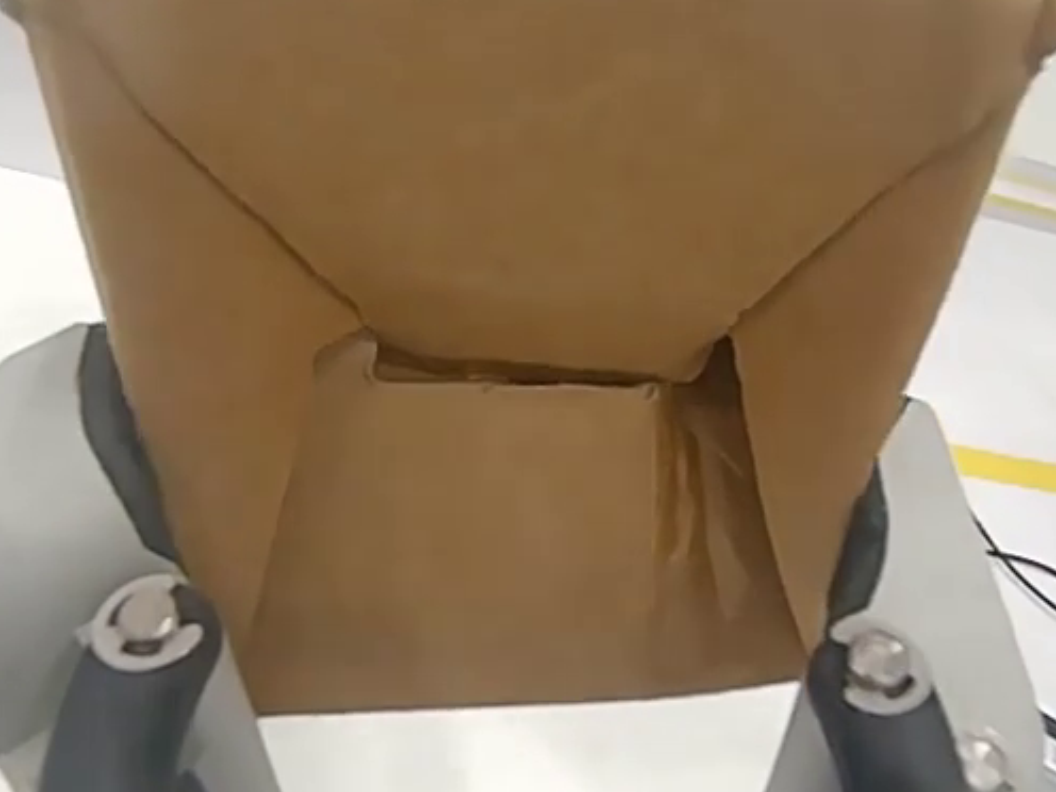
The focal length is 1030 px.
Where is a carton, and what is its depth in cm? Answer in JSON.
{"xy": [516, 124], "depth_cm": 7.8}
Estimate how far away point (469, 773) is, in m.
0.358
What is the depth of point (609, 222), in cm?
8.4
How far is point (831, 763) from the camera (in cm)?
8.7
